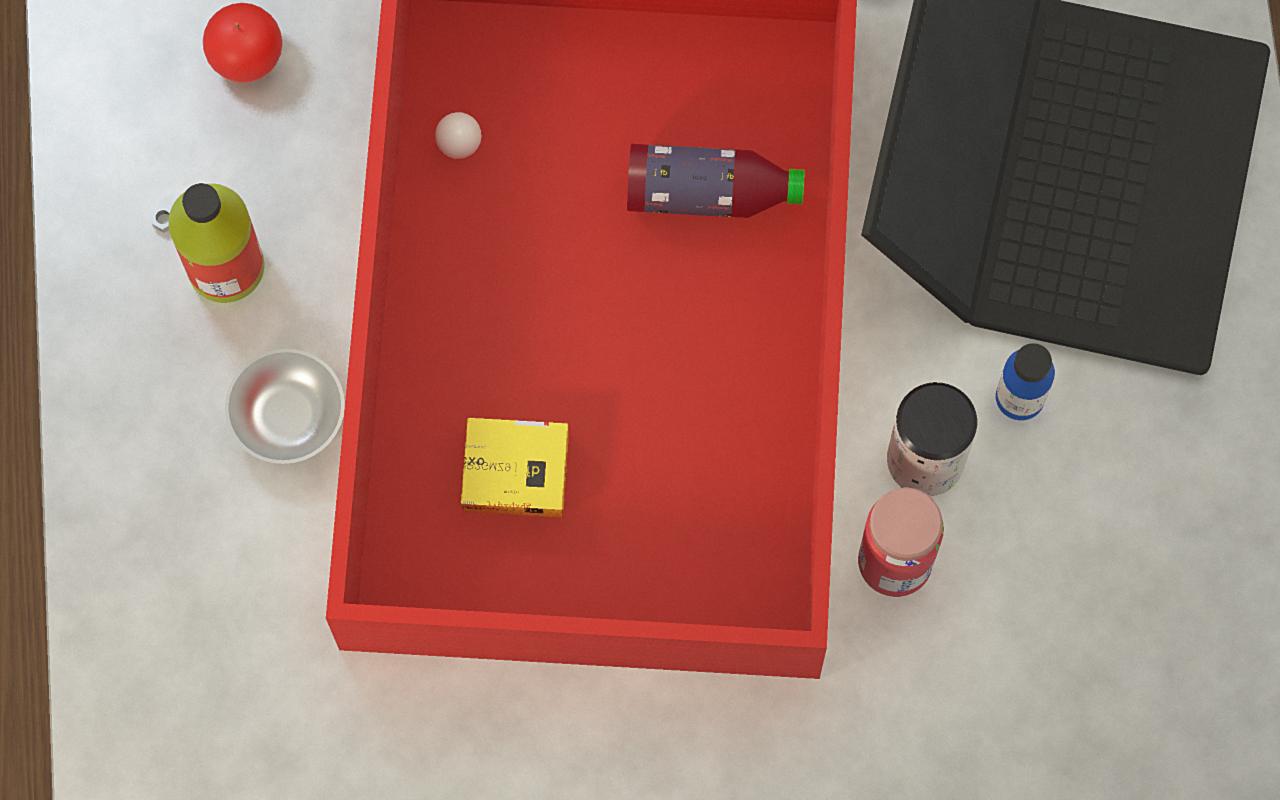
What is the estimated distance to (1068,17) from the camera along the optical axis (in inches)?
114.82

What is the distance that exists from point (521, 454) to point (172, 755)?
1.248 feet

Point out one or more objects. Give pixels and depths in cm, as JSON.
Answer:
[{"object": "nut", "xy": [156, 215], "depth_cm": 287.2}]

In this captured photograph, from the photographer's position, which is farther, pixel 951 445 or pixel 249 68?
pixel 249 68

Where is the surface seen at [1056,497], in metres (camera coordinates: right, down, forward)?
(0.351, 0.082, 2.805)

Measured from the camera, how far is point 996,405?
9.280 ft

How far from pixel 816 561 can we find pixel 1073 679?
0.848ft

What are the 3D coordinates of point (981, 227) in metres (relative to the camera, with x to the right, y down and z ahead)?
(0.292, -0.147, 2.844)

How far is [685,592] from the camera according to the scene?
9.121 feet

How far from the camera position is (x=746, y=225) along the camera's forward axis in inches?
113.09

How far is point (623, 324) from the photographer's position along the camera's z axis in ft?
9.34

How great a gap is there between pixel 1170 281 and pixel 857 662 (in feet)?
1.40

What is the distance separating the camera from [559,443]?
9.141ft

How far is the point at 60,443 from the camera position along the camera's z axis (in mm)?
2822

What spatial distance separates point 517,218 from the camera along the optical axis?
2875 millimetres

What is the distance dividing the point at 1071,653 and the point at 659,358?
0.43m

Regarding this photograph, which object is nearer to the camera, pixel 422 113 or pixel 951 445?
pixel 951 445
